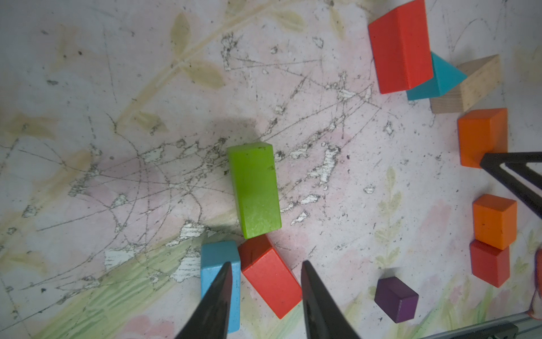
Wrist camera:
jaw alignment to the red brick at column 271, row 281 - right: 3 mm and down: 56 mm
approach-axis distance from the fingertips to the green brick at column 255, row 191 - 50 mm
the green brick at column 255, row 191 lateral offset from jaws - left: 9 mm
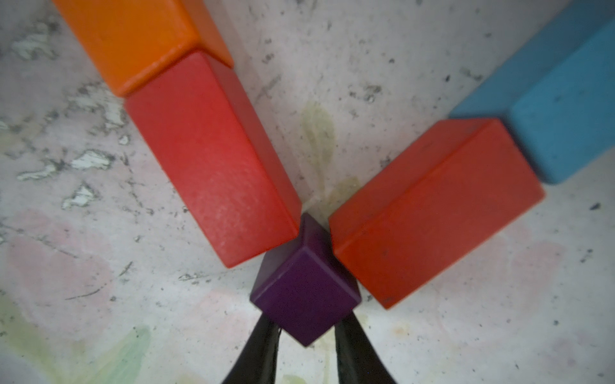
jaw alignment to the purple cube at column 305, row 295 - left: 0 mm and up: 23 mm
